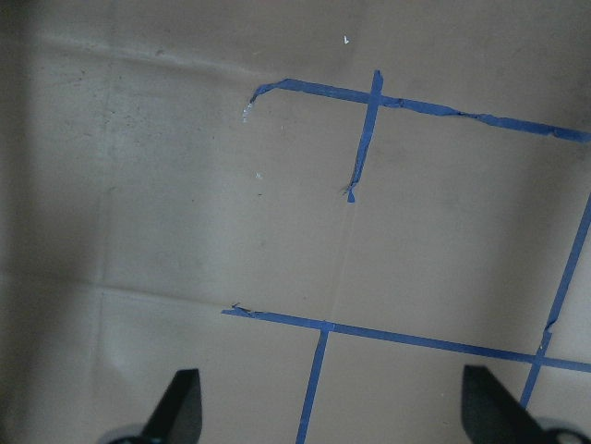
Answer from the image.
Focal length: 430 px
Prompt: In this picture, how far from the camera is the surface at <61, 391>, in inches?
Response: That's 19.2in.

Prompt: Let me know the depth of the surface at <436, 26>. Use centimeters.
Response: 39.7cm from the camera.

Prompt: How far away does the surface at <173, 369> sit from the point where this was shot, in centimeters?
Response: Approximately 48.1cm.

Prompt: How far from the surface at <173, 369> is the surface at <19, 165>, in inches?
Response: The distance is about 10.6in.

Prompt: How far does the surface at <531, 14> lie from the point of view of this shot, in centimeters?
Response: About 39.4cm.

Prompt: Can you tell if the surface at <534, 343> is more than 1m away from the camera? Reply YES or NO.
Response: NO

